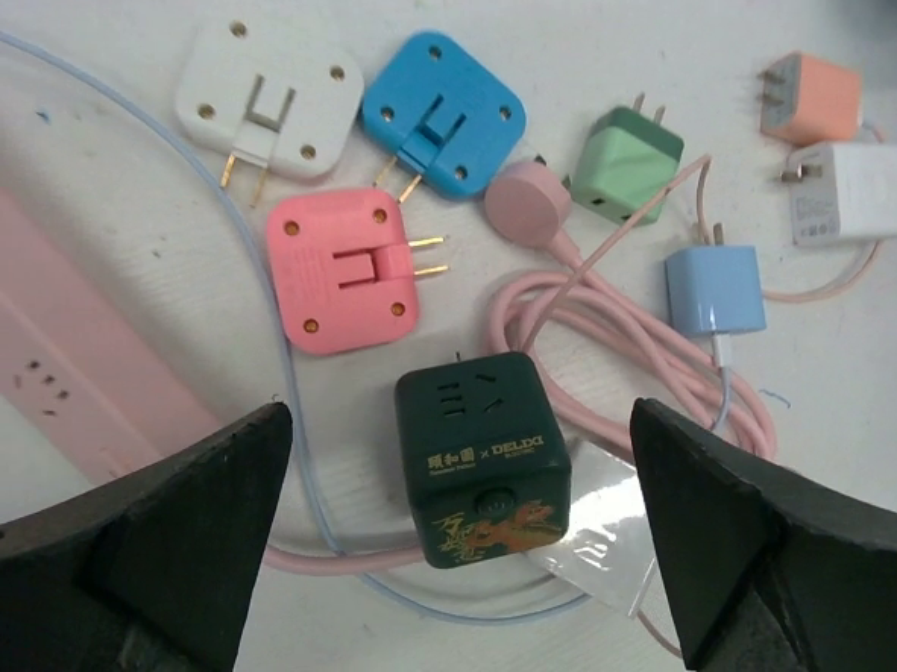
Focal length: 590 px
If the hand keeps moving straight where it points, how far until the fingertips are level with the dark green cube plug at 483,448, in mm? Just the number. 18
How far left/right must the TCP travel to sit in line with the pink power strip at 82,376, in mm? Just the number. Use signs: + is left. +123
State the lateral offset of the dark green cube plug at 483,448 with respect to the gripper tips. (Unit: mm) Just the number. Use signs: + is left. -4
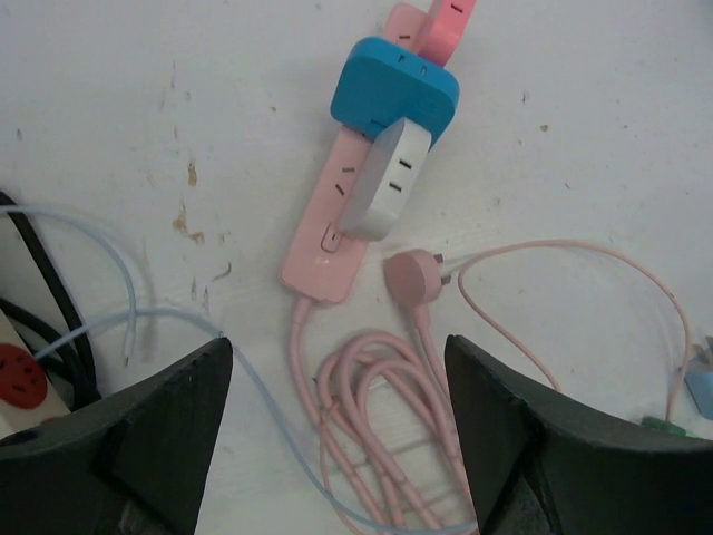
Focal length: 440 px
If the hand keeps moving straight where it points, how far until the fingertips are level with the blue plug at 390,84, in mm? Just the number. 141
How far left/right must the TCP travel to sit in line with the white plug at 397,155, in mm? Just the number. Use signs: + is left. -25
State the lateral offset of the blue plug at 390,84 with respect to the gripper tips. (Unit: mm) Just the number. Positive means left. -23
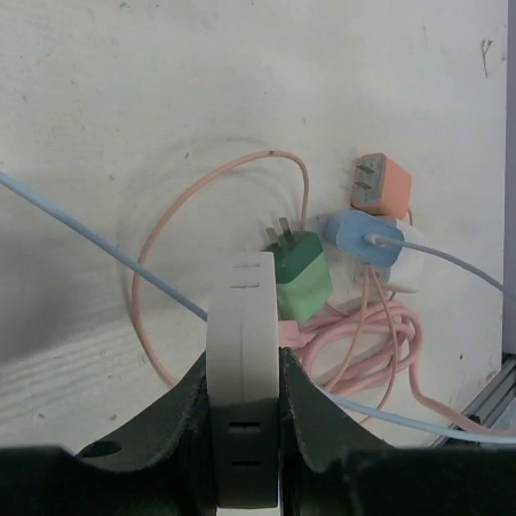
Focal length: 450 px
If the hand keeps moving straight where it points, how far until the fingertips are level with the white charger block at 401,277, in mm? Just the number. 152
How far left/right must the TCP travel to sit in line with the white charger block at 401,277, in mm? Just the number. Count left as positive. -106
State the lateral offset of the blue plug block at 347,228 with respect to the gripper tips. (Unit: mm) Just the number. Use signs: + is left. -55
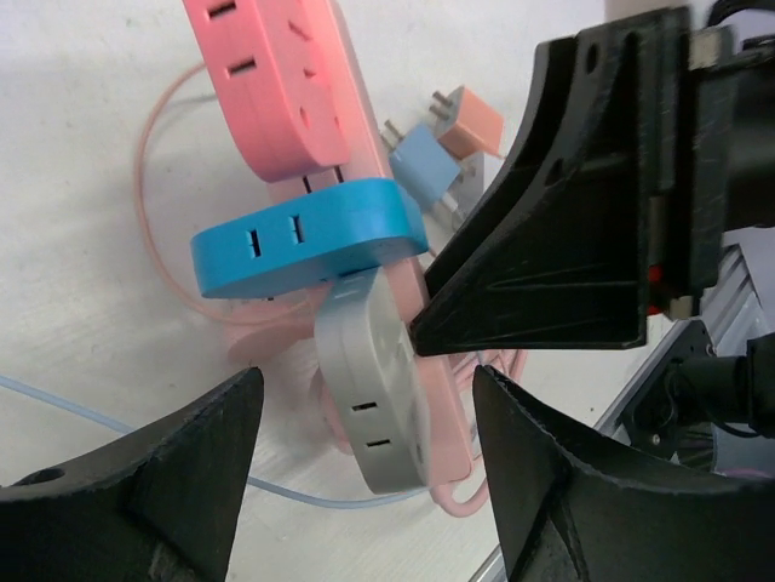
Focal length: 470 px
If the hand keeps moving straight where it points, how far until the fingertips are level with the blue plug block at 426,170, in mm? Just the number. 181
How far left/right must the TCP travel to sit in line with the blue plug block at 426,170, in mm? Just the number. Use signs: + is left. -30
